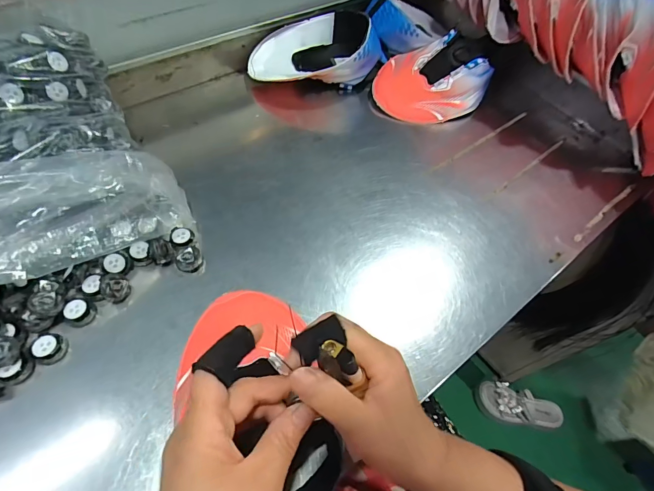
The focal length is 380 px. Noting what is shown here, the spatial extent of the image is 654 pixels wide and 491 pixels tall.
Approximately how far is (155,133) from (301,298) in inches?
12.44

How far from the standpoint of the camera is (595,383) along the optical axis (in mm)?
1099

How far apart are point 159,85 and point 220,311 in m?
0.37

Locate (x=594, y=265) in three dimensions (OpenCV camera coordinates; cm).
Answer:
(49.5, 3.7, 69.5)

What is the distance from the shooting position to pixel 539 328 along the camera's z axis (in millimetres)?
813

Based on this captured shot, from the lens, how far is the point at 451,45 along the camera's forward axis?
0.57m

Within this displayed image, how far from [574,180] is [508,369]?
73.2 cm

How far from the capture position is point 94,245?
0.37 m

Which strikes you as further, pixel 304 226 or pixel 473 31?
pixel 473 31

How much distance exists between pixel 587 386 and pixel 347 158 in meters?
1.10

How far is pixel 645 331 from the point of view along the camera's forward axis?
0.81 meters

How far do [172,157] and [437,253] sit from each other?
361 mm

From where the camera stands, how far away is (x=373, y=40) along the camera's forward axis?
1.805 ft

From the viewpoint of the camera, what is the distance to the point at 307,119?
59.4 centimetres

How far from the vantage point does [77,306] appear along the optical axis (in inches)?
14.53

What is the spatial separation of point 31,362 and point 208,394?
0.24 metres

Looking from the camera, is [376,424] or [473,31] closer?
[376,424]

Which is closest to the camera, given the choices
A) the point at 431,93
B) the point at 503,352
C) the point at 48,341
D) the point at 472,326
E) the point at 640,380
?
the point at 48,341

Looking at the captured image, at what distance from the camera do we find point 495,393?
1.09 metres

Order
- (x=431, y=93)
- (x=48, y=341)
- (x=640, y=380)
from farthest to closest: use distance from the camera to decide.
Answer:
(x=640, y=380), (x=431, y=93), (x=48, y=341)

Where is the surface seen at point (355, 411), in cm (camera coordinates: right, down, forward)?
(1.7, 10.1, 22.8)

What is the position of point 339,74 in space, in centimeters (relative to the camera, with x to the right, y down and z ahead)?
(1.8, -25.4, 56.0)

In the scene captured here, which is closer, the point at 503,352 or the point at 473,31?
the point at 473,31
